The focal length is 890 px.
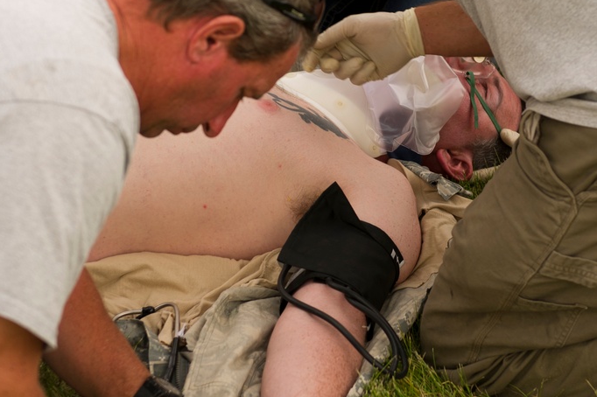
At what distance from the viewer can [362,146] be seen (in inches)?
115

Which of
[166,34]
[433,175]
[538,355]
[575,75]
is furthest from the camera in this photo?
[433,175]

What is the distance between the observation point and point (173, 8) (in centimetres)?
137

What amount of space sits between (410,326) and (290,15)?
1.15m

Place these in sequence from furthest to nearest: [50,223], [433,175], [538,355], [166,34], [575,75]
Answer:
[433,175]
[538,355]
[575,75]
[166,34]
[50,223]

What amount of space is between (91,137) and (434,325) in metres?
1.29

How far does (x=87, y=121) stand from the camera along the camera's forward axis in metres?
1.22

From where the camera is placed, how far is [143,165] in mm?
2339

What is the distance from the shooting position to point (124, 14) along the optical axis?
142 cm

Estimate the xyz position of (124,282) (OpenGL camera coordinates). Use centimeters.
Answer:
(-46, -22, -237)

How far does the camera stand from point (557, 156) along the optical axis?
194cm

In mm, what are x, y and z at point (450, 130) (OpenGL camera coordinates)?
(537, 240, -3115)

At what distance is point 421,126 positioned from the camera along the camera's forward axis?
9.96 feet

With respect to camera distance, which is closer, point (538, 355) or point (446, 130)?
point (538, 355)

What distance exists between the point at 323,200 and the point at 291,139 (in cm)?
23

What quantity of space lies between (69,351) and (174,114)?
0.64m

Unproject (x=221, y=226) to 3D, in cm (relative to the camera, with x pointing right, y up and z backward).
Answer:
(-21, -8, -242)

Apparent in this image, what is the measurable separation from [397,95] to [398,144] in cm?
17

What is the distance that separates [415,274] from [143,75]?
1334mm

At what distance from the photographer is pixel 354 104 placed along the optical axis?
2.92m

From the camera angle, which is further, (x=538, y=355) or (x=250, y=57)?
(x=538, y=355)

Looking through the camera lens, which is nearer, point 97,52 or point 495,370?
point 97,52

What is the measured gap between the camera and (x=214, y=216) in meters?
2.39
